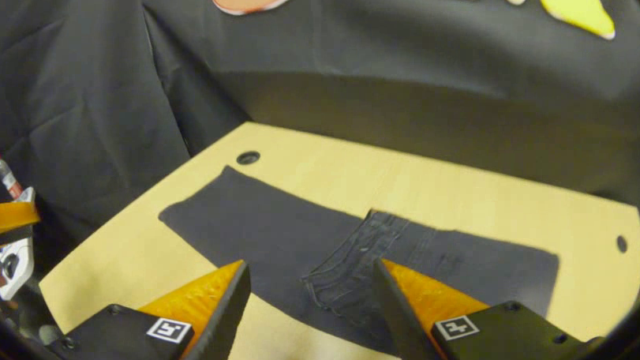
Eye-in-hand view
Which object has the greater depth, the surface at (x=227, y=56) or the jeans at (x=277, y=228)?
The surface at (x=227, y=56) is further.
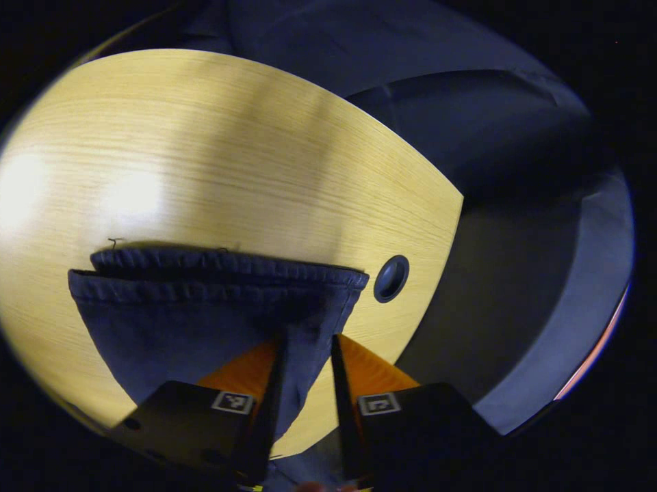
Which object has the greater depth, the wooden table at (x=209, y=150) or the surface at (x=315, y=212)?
The surface at (x=315, y=212) is further.
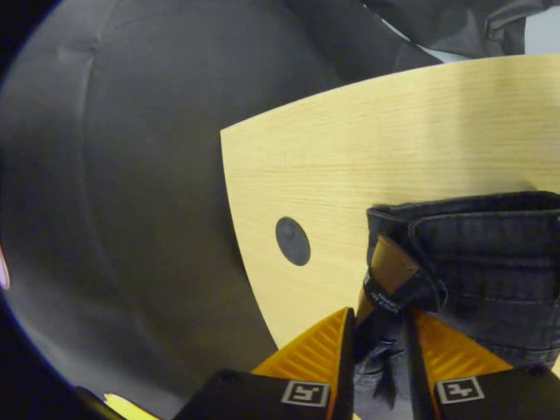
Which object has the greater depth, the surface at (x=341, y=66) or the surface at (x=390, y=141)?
The surface at (x=341, y=66) is further.
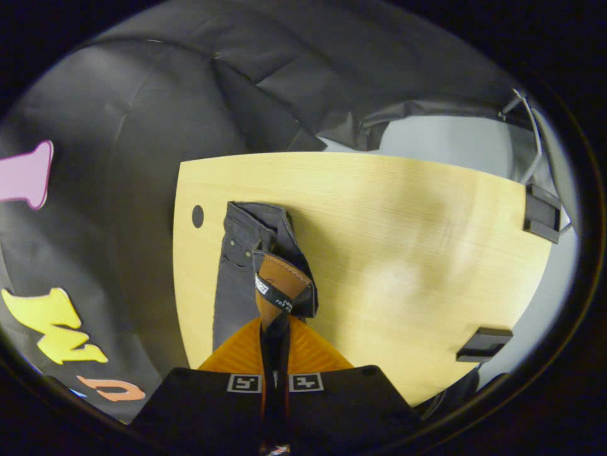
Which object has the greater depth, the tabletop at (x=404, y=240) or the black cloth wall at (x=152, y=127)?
The black cloth wall is further.
